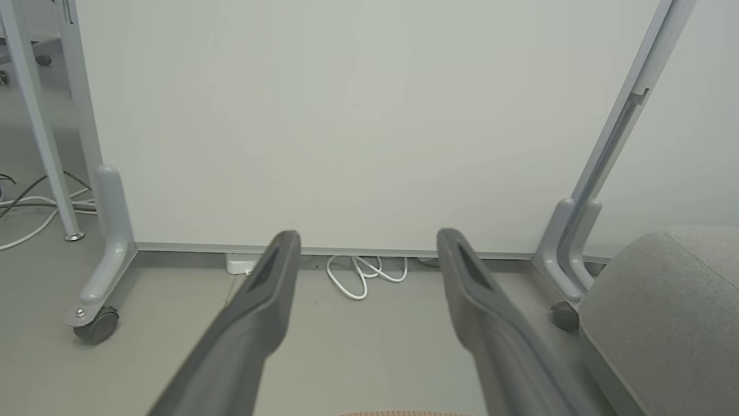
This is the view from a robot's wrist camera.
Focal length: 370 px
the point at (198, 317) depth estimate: 70.1 centimetres
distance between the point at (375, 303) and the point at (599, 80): 64.3 centimetres
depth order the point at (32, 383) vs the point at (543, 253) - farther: the point at (543, 253)
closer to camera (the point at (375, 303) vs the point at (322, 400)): the point at (322, 400)
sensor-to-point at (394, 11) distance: 59.8 centimetres
